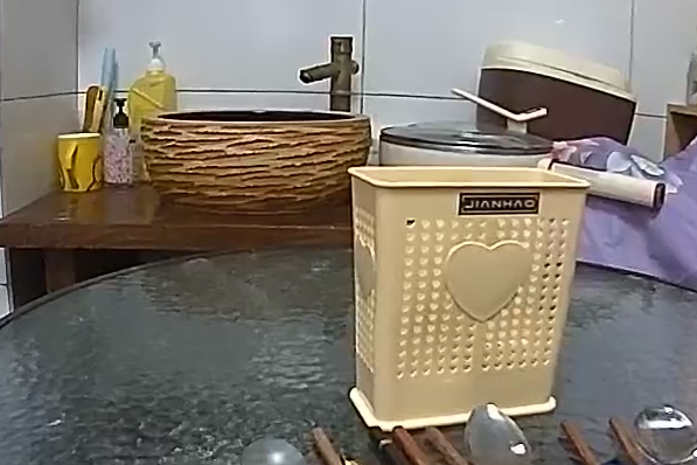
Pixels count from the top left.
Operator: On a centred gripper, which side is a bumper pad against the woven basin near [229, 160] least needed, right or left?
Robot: right
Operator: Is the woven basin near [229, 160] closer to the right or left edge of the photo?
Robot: left
